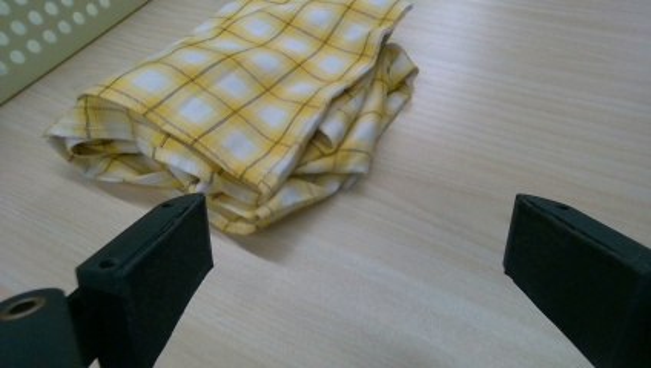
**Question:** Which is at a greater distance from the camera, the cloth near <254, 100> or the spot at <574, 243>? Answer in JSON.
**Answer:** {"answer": "cloth near <254, 100>"}

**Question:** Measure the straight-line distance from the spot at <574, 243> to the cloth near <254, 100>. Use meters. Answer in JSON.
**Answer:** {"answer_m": 0.165}

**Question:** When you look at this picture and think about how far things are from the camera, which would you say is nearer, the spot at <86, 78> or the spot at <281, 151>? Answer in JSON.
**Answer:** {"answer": "spot at <281, 151>"}

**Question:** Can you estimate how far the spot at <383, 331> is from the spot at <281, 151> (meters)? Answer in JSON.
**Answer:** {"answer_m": 0.101}

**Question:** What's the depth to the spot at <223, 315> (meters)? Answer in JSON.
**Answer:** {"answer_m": 0.160}

